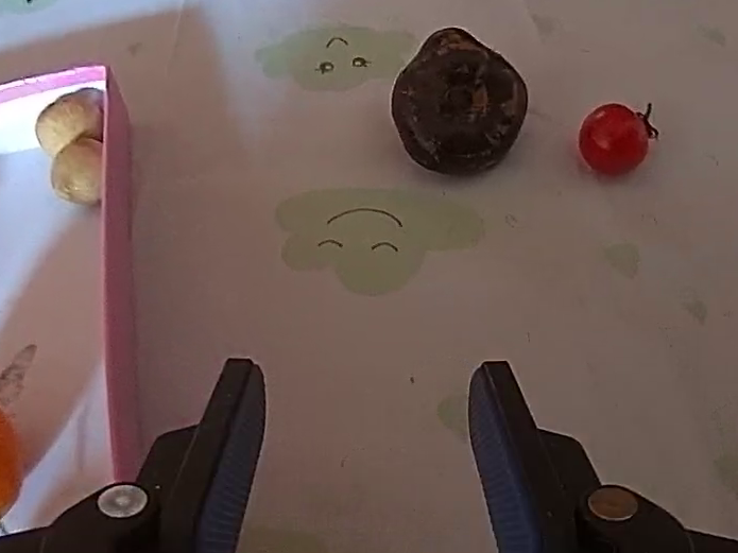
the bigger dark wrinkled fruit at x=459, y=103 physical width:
4.6 cm
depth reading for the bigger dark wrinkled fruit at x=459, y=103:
22.0 cm
